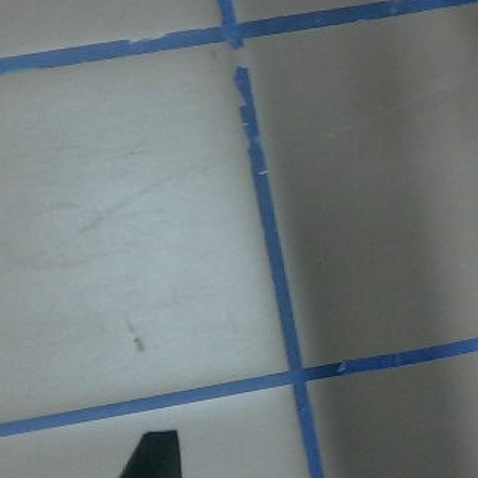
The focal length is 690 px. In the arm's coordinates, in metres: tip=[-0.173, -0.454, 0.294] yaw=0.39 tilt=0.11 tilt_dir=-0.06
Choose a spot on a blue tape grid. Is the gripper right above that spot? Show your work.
Blue tape grid: pixel (231, 31)
Where the gripper would land: (308, 211)
Gap right in the picture ~ -0.045 m
Gap up in the picture ~ 0.117 m
Picture right, in the arm's axes = (cos(yaw), sin(yaw)) = (cos(0.39), sin(0.39)) = (0.925, 0.380)
Picture up, in the arm's axes = (-sin(yaw), cos(yaw)) = (-0.380, 0.925)
Move = gap right * picture right + gap up * picture up = -0.045 * (0.925, 0.380) + 0.117 * (-0.380, 0.925) = (-0.086, 0.091) m
Target = tip + move = (-0.173, -0.454) + (-0.086, 0.091) = (-0.259, -0.363) m
Distance to move = sqrt((-0.086)**2 + 0.091**2) = 0.125 m
Lined up (within 0.02 m)? 0.125 >= 0.02, so no
